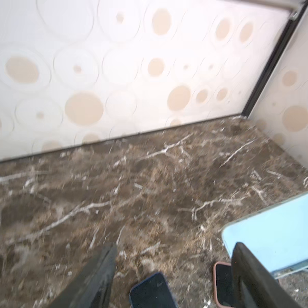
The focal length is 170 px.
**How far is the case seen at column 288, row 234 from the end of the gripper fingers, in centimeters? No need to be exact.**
The case seen at column 288, row 234 is 19 cm away.

